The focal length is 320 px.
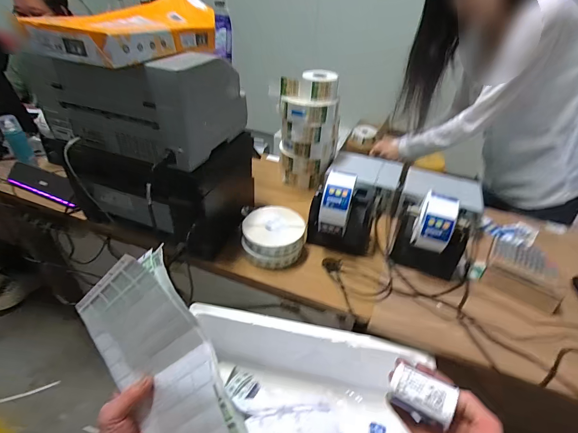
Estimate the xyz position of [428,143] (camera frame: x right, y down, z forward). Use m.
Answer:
(0.458, -0.238, 1.040)

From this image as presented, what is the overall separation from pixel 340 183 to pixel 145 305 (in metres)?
0.52

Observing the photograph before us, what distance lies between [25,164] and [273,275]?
0.98 m

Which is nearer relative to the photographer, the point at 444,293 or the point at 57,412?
the point at 444,293

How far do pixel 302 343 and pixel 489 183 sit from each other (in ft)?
2.78

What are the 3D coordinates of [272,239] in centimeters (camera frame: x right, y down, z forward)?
(-4.0, 5.6, 76.7)

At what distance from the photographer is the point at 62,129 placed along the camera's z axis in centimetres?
72.2

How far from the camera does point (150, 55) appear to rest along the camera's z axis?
1.851 feet

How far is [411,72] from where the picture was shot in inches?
41.57

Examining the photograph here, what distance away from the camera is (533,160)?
94.6cm

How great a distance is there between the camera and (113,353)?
0.38 metres

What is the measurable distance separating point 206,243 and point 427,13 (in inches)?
35.55

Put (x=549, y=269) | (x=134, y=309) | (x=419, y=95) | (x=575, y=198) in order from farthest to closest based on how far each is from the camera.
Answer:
(x=419, y=95) → (x=575, y=198) → (x=549, y=269) → (x=134, y=309)

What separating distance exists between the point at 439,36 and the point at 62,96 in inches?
39.60

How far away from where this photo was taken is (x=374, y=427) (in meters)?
0.71

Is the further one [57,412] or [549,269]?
[57,412]

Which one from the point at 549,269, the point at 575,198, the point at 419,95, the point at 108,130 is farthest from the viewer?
the point at 419,95

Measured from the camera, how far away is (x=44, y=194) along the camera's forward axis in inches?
39.81

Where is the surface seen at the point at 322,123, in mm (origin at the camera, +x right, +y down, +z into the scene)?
(99, -275, 934)

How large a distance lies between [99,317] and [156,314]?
0.09 m

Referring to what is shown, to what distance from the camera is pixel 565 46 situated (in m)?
0.79

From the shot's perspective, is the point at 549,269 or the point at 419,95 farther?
the point at 419,95

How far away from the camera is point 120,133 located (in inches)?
26.65
